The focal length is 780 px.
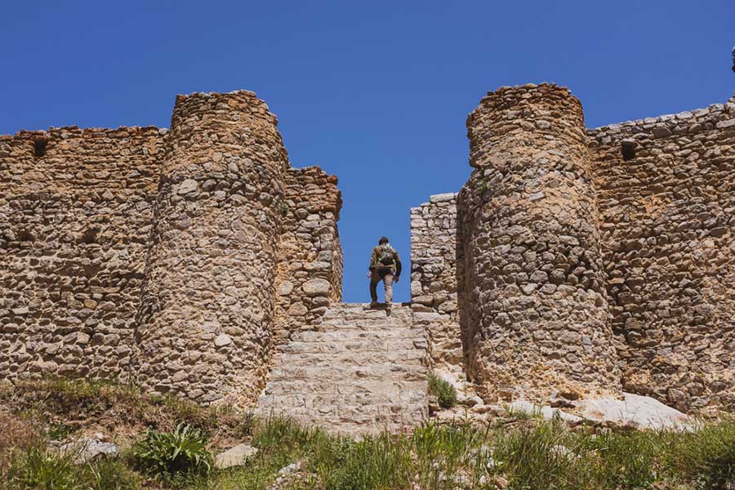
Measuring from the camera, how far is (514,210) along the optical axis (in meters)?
13.5

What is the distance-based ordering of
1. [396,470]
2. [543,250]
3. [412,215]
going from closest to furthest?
[396,470] → [543,250] → [412,215]

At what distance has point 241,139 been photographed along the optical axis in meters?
14.3

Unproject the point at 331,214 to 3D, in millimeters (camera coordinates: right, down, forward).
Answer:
(-684, -590, 14977)

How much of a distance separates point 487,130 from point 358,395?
18.6ft

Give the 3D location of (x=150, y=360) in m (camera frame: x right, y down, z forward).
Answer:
(-3.49, 1.86, 12.52)

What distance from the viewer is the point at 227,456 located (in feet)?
32.0

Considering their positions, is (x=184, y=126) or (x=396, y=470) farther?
(x=184, y=126)

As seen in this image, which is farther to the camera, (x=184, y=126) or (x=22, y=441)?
(x=184, y=126)

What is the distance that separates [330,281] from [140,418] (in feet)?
16.0

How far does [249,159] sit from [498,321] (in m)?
5.35

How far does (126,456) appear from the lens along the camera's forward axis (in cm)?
927

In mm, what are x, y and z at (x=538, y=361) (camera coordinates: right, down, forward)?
(2720, 1850, 12359)

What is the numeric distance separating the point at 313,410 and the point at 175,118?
259 inches

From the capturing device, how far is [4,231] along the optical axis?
49.1 ft

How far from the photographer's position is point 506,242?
43.9ft

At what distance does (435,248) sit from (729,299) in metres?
5.20

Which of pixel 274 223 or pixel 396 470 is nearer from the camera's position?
pixel 396 470

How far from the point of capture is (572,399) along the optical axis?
12.0 meters

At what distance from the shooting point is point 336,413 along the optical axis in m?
11.6

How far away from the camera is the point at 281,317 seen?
14070 mm

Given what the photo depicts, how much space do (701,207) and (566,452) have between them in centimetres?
677

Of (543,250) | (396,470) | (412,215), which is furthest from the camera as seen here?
(412,215)
